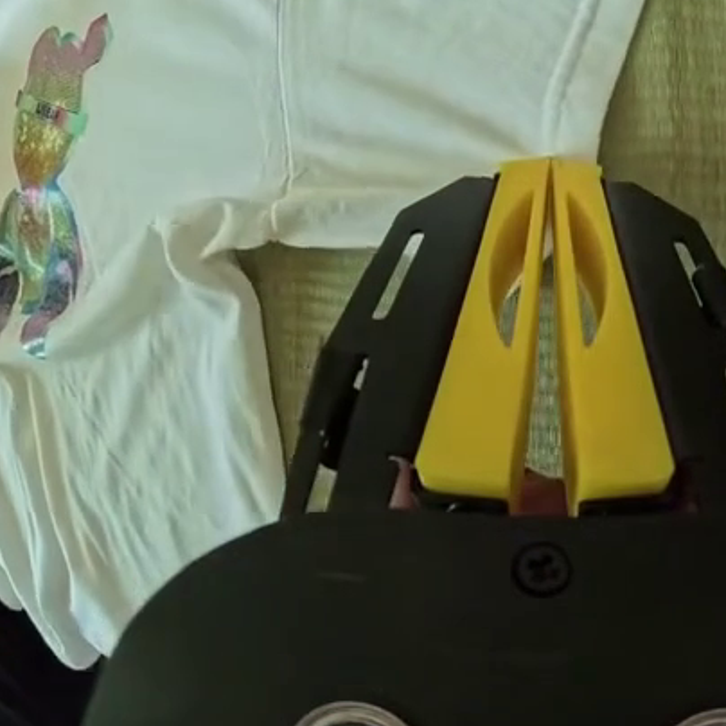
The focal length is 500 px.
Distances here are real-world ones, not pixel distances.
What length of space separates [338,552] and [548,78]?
7.35 inches

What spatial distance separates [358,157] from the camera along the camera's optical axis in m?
0.215

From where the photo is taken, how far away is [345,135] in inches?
8.61

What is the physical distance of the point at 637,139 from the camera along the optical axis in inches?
6.24

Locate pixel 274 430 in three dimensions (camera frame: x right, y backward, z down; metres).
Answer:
(-0.044, -0.261, 0.034)

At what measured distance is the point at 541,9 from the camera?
16.4 cm

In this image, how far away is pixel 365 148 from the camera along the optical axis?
0.213m

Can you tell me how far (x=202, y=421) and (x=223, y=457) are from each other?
22mm

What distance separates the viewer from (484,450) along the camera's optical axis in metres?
0.069

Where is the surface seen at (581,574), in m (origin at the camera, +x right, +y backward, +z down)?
(0.021, -0.052, 0.024)

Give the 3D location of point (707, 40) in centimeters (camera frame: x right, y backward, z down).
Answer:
(13.1, -13.4, -12.2)

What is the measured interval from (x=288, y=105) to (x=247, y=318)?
0.106 metres

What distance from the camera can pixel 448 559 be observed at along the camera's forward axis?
57 millimetres

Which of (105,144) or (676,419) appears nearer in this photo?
(676,419)

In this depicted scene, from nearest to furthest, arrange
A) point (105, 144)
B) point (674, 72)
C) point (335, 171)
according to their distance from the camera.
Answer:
1. point (674, 72)
2. point (335, 171)
3. point (105, 144)

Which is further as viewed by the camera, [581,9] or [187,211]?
[187,211]

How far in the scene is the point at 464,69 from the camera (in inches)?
7.36

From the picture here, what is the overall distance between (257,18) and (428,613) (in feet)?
0.920

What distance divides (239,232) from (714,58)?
0.738 ft

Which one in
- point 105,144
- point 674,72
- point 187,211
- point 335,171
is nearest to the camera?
point 674,72

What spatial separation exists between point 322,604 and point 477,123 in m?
0.185

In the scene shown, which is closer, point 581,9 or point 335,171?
point 581,9

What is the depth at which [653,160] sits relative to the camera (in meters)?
0.158
